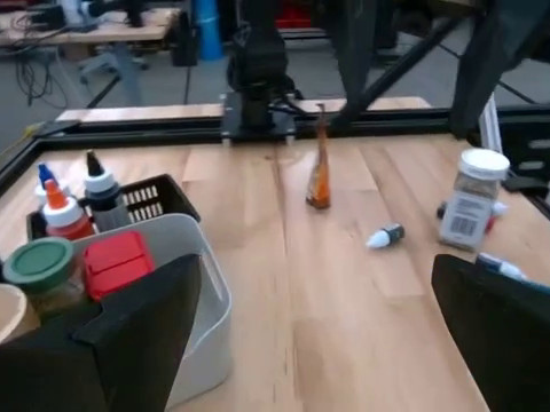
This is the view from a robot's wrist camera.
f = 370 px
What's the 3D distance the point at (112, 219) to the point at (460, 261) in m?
around 0.364 m

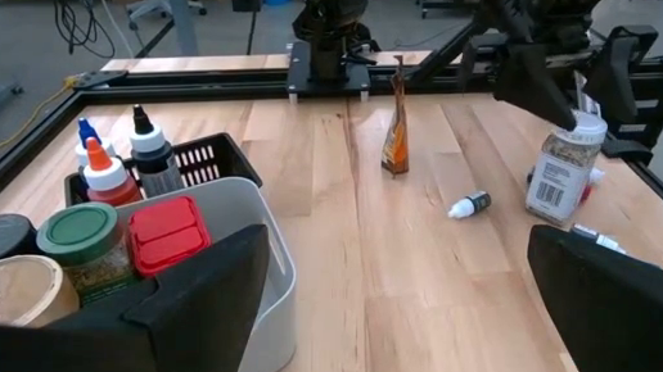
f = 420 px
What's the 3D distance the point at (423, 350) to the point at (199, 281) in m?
around 0.267 m

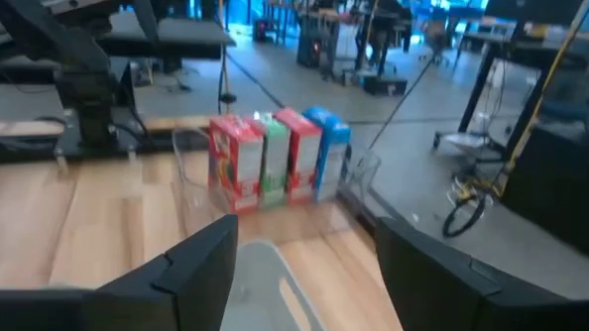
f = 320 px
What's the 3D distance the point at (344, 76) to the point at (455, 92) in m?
around 1.653 m

